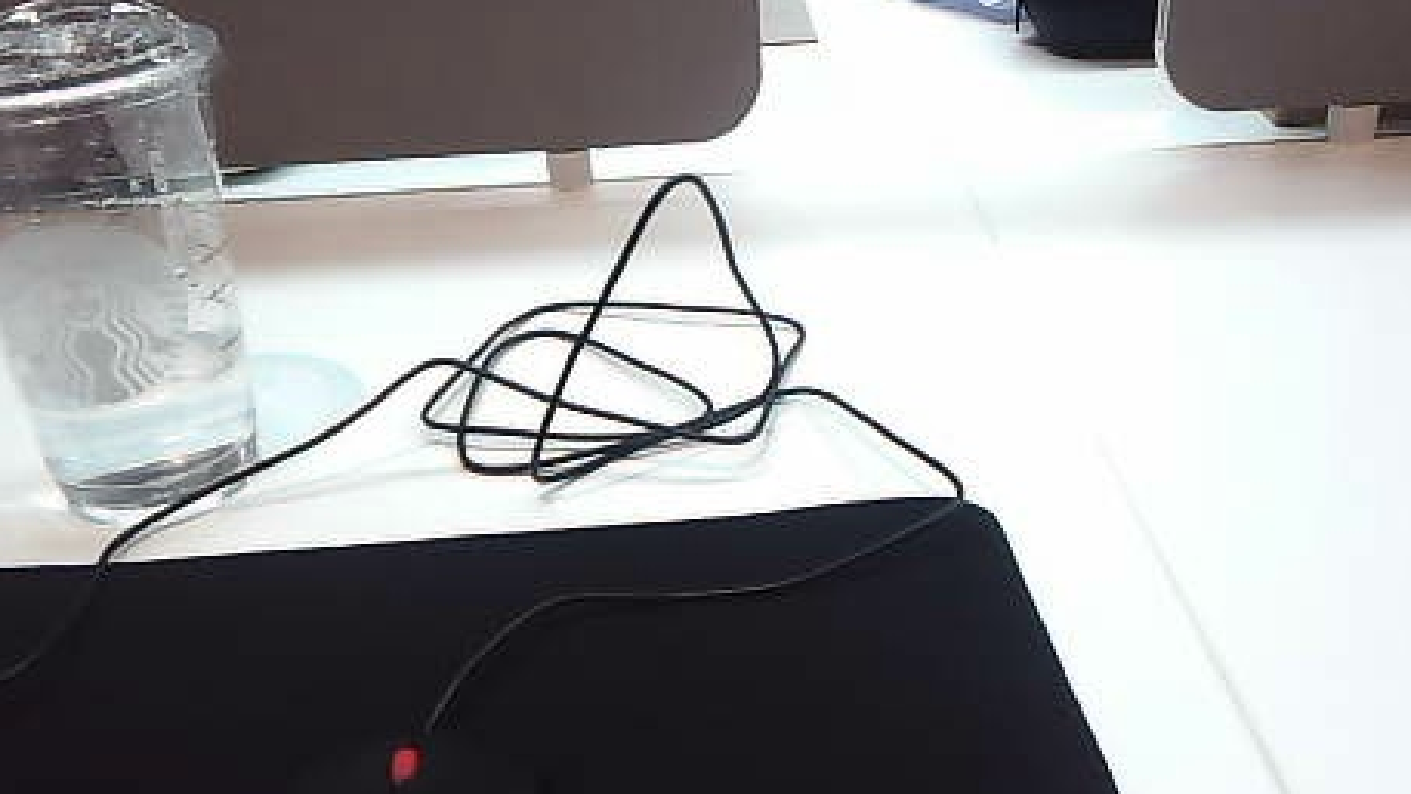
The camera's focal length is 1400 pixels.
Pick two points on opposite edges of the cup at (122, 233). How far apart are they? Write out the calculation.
True size ≈ 16.0 cm
Edge pixels: (17, 7), (234, 472)
Apparent size = √((234 − 17)² + (472 − 7)²) = 513 px
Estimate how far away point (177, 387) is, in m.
0.448
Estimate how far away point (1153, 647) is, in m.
0.375
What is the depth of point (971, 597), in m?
0.388
